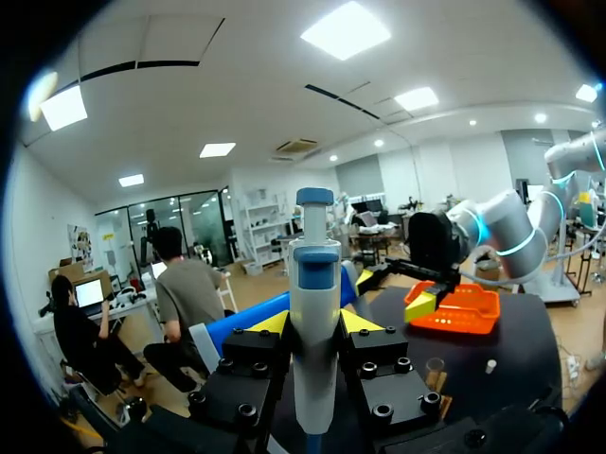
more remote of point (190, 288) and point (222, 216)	point (222, 216)
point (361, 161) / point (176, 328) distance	612 cm
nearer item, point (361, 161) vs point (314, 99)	point (314, 99)
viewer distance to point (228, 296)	310 cm
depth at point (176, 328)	80 cm
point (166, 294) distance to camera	82 cm
